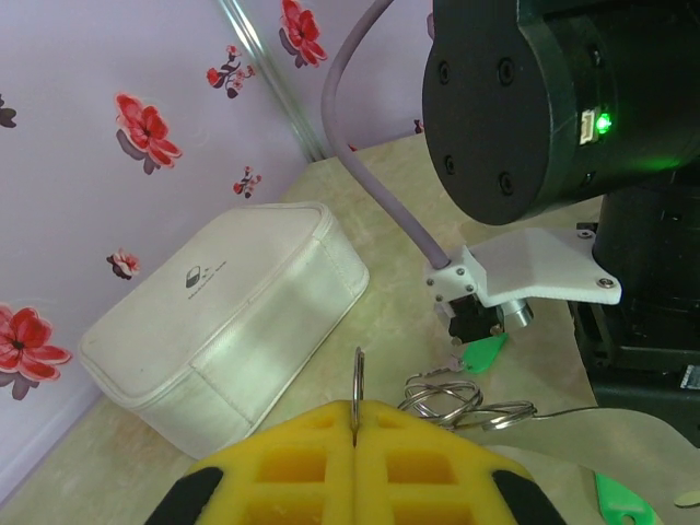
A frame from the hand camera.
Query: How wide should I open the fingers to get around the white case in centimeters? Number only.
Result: 23.4
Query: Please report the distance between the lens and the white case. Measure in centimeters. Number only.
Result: 33.5
